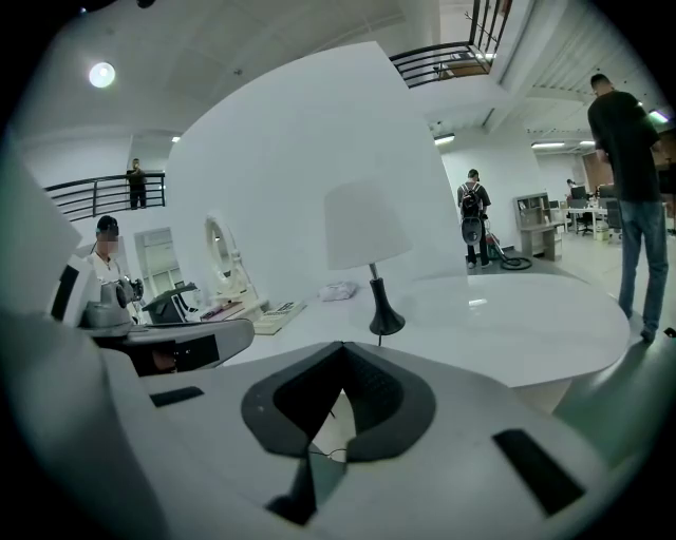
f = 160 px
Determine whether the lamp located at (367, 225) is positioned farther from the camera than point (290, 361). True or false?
true
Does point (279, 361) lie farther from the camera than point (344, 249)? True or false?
false
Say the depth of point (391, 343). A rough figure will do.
~33 cm
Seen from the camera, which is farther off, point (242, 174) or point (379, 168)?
point (242, 174)
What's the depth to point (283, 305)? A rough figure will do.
~75 cm
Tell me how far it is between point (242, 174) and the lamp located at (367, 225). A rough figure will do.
~111 cm
